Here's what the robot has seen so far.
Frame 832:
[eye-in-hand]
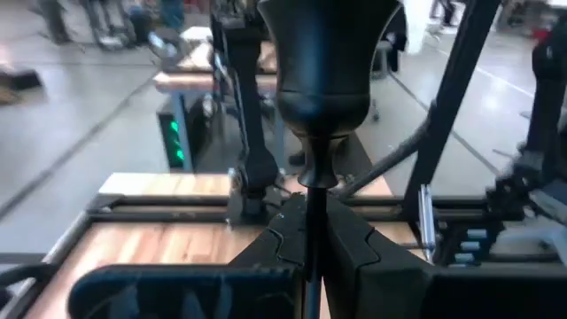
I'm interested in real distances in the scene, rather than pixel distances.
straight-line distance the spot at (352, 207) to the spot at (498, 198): 14.5 inches
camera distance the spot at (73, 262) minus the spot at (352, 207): -6.2 inches
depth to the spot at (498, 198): 28.0 inches
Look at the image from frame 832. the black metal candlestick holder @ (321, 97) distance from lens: 3.1 inches
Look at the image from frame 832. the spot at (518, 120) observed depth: 129.2 inches
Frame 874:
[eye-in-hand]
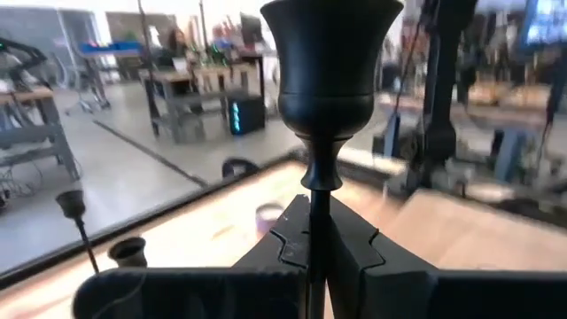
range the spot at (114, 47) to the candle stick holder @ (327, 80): 220.8 inches
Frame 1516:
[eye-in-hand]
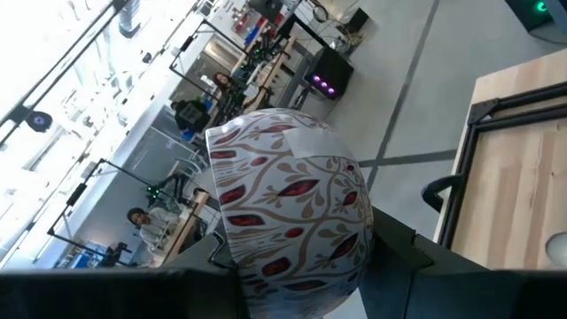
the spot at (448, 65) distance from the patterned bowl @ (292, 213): 111.0 inches
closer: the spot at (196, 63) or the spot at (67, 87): the spot at (67, 87)
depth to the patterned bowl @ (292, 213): 2.4 inches
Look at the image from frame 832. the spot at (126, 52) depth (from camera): 199.1 inches
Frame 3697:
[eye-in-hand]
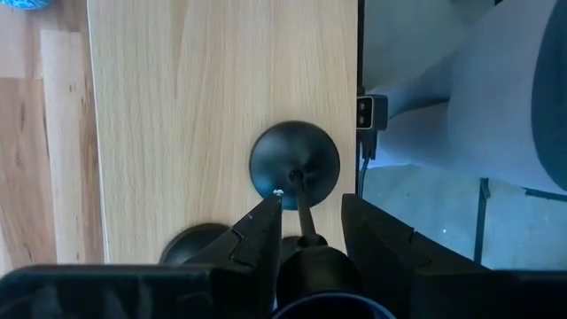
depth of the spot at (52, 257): 12.1 inches
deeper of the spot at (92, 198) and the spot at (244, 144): the spot at (92, 198)
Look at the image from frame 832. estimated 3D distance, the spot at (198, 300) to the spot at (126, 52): 239.6 inches
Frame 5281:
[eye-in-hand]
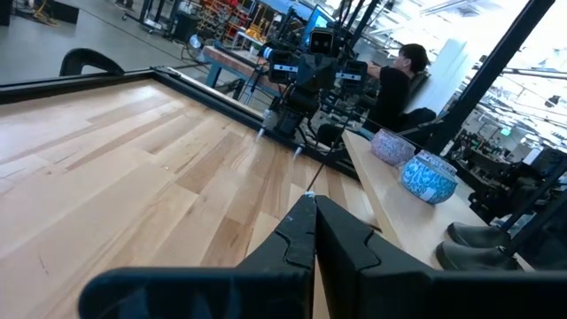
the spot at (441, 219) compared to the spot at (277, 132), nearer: the spot at (441, 219)
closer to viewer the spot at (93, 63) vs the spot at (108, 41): the spot at (93, 63)
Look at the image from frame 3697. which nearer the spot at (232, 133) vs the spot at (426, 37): the spot at (232, 133)
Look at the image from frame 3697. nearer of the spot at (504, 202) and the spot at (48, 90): the spot at (48, 90)
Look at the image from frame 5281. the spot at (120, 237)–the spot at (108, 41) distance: 149.7 inches
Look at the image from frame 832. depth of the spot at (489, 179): 94.1 inches
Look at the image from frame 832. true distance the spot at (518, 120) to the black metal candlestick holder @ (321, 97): 165.8 inches
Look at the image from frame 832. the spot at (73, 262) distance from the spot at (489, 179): 110.8 inches
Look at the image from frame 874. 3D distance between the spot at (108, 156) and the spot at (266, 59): 109.8 inches
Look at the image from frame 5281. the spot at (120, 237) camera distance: 11.7 inches
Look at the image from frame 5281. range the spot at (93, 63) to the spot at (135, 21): 185.6 inches
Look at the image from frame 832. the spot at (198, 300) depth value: 1.4 inches
